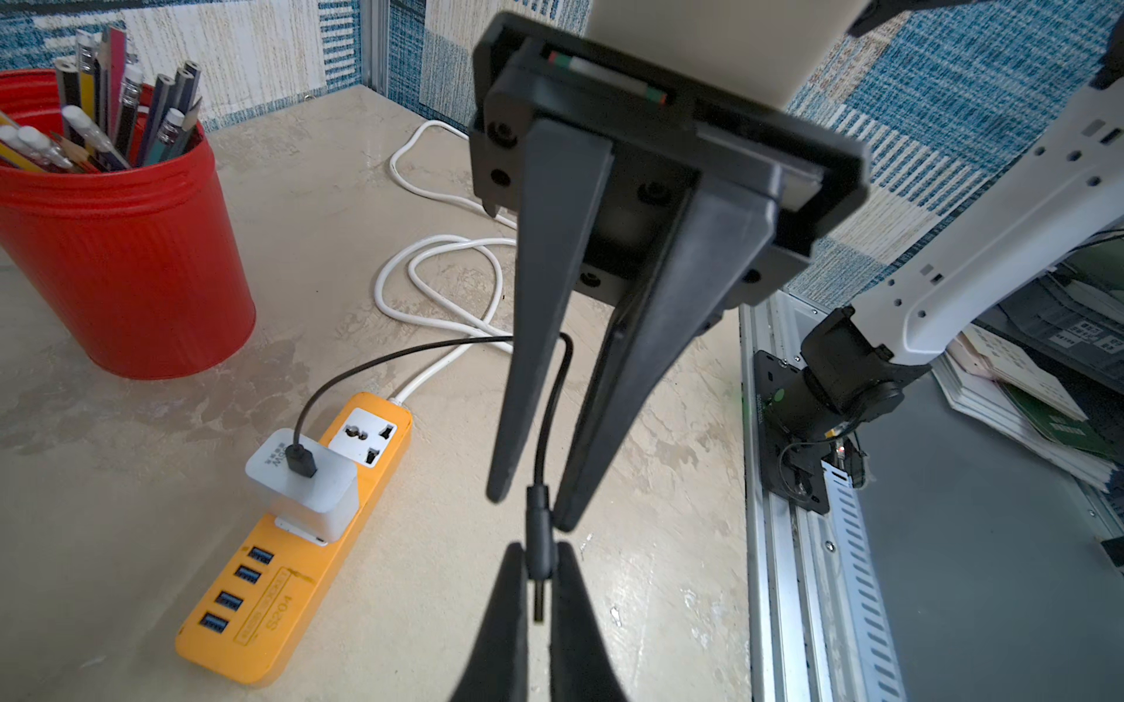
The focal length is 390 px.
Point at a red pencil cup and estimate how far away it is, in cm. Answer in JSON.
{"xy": [119, 242], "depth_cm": 21.5}
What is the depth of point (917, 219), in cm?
57.5
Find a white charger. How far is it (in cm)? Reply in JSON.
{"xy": [314, 503], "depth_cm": 19.8}
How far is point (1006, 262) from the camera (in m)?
0.277
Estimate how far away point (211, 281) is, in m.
0.261
